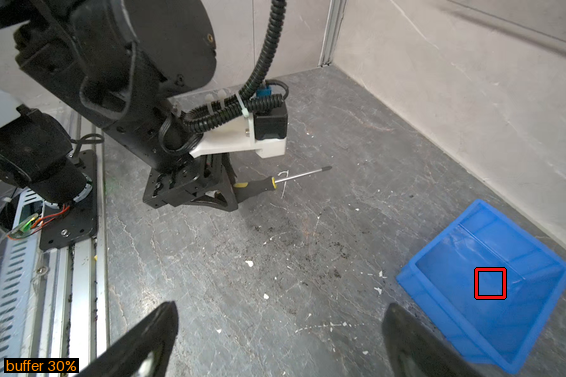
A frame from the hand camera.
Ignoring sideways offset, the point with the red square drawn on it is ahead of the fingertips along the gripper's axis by 0.169 m.
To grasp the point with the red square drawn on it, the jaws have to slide right.
